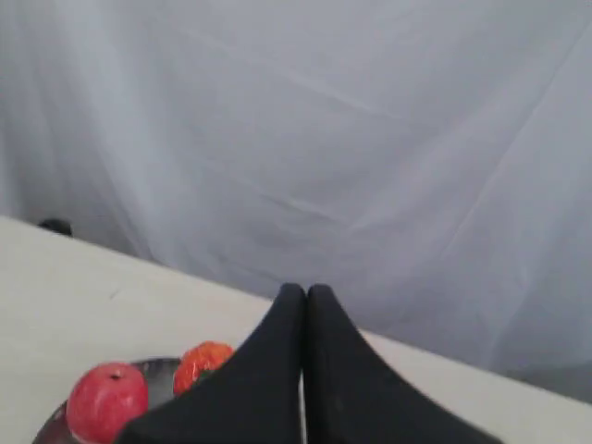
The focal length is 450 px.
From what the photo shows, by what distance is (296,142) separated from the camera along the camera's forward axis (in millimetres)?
1009

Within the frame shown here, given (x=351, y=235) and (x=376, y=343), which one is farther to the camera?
(x=351, y=235)

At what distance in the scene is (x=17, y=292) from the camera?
2.169 feet

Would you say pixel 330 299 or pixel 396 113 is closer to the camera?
pixel 330 299

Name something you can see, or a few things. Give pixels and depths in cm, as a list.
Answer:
- plate (153, 369): 58.4 cm

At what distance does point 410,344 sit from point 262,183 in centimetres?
58.4

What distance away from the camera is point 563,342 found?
105.7cm

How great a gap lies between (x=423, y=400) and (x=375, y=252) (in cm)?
104.3

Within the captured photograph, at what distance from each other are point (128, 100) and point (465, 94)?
723 mm

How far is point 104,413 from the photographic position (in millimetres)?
473

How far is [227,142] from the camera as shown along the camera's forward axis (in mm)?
1062

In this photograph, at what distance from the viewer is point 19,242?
0.736 meters

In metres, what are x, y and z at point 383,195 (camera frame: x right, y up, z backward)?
(0.196, 0.016, -1.010)

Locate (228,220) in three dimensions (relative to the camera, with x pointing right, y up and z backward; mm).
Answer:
(-174, -47, -1189)

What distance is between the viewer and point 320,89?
3.033 ft

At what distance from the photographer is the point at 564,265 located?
0.952 metres

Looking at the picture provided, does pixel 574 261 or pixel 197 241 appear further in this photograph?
pixel 197 241

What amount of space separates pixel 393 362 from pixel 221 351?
263 millimetres
